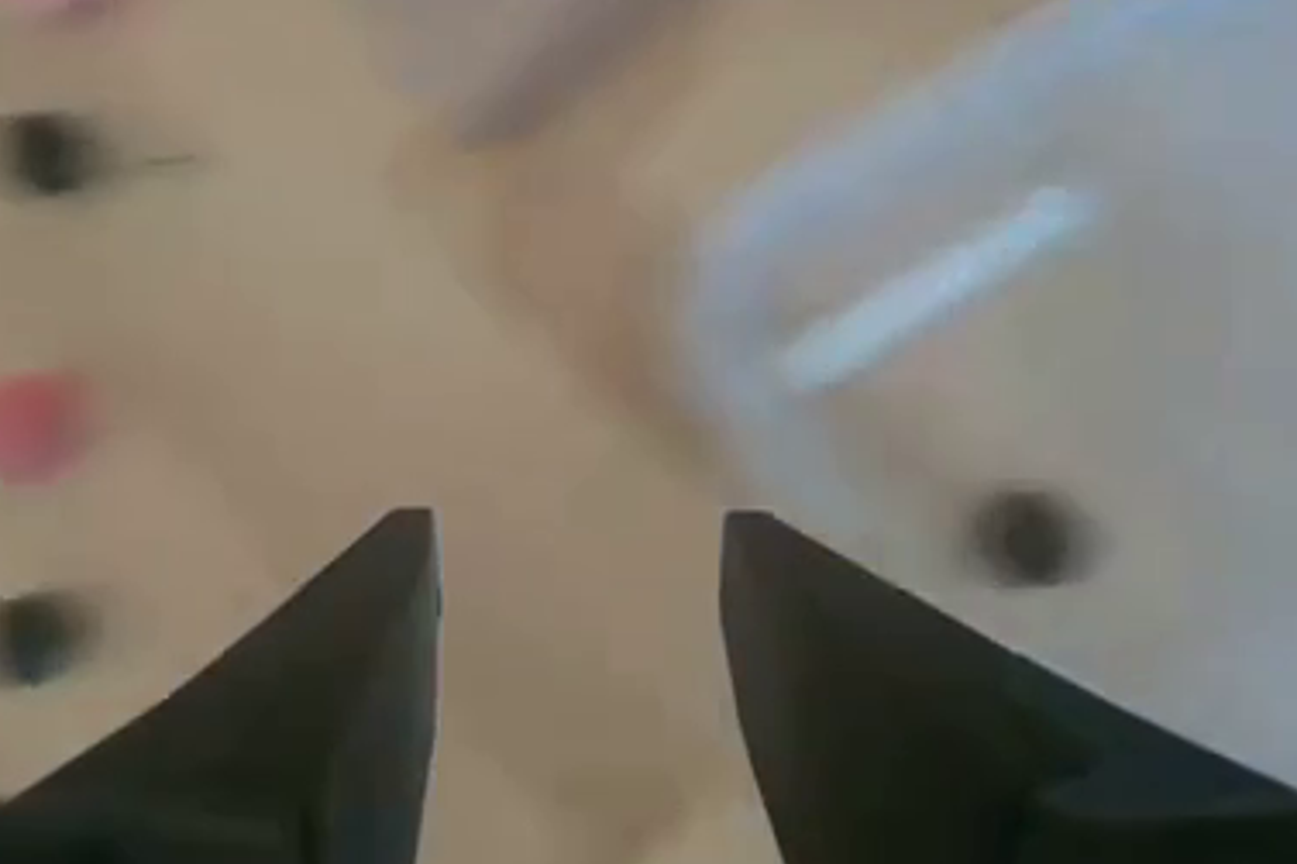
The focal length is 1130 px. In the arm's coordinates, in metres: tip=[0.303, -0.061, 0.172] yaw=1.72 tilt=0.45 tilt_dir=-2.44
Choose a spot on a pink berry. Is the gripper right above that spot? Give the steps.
Pink berry: at (29, 421)
Spot straight below the gripper: (715, 470)
Offset right in the image ≈ -0.187 m
Offset up in the image ≈ 0.010 m
Image right, in the arm's axes = (cos(yaw), sin(yaw)) = (cos(1.72), sin(1.72)) = (-0.149, 0.989)
Image up, in the arm's axes = (-sin(yaw), cos(yaw)) = (-0.989, -0.149)
Move = offset right × image right + offset up × image up = -0.187 × (-0.149, 0.989) + 0.010 × (-0.989, -0.149) = (0.018, -0.186) m
Goal = tip + move = (0.303, -0.061) + (0.018, -0.186) = (0.321, -0.247) m
Length of the move = √(0.018² + (-0.186)²) = 0.187 m
Lined up (within 0.02 m)? 0.187 ≥ 0.02, so no
